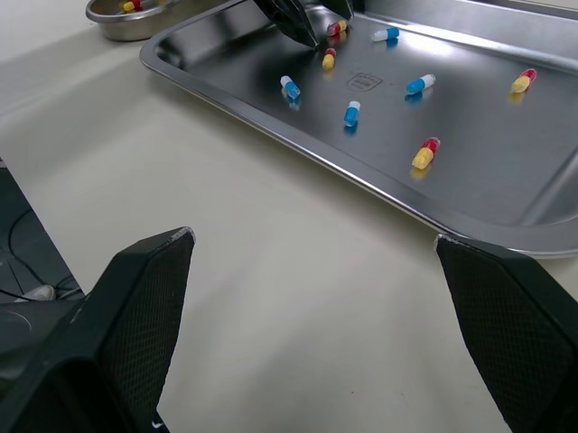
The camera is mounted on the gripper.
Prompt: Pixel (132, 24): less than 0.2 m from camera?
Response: No

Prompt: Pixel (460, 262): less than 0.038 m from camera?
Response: No

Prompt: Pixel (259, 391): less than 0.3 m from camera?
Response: Yes

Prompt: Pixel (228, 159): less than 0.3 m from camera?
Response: Yes

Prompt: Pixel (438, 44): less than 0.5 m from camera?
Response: Yes

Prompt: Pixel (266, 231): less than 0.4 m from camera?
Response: Yes

